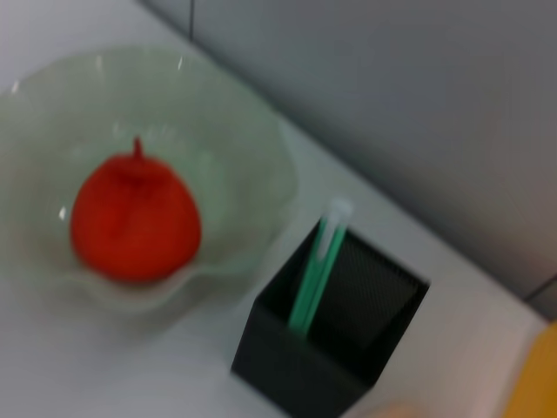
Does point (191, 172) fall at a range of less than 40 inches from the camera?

Yes

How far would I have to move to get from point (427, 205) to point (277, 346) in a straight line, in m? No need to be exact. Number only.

0.23

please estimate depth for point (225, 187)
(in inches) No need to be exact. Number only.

17

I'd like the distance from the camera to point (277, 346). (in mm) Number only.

286

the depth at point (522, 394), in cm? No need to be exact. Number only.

38

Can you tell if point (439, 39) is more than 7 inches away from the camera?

Yes

